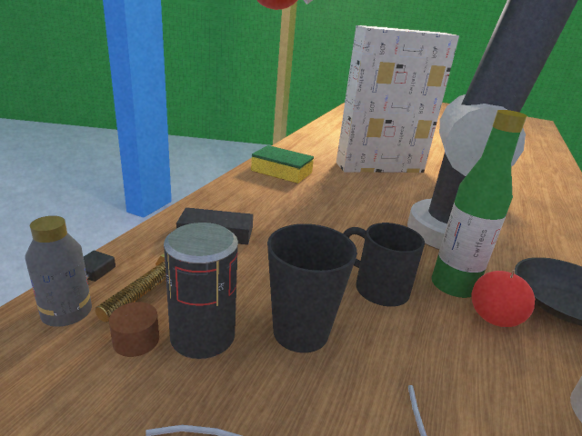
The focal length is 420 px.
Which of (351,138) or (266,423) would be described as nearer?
(266,423)

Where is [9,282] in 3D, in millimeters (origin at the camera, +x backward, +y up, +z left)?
(-1529, -239, 1034)

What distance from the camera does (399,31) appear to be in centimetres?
76.9

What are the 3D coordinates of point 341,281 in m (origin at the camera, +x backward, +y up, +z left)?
(-0.385, -0.058, -0.047)

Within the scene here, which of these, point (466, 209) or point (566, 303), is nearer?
point (466, 209)

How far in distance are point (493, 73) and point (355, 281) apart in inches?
12.76

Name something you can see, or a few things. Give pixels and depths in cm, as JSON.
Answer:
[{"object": "mug", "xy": [386, 265], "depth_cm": 48.2}, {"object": "sponge", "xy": [282, 163], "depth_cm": 80.8}, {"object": "bottle", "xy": [479, 210], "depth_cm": 47.9}]

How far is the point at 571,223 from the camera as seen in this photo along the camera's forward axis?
76.1cm

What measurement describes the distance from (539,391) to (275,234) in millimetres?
304

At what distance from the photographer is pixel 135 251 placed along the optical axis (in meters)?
0.563

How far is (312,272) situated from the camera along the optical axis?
36.6 cm

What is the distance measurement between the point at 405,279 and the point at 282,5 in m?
0.397

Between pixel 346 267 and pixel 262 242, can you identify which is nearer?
pixel 346 267

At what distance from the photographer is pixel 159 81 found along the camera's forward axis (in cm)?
187.7

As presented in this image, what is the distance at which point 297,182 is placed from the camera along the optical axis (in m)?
0.810

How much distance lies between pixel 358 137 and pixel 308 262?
1.543 ft

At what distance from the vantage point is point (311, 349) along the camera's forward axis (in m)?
0.428

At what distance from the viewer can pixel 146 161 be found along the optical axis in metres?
1.939
